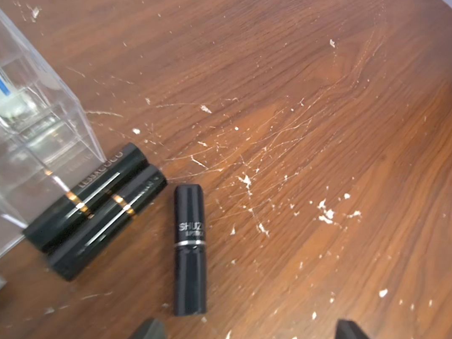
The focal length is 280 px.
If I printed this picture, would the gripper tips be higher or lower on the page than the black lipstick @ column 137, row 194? The gripper tips are lower in the picture.
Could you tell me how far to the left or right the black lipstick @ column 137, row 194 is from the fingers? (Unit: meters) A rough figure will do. Roughly 0.07 meters to the left for the black lipstick @ column 137, row 194.
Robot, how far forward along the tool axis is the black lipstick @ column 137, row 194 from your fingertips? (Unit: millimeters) That'd be 94 millimeters.
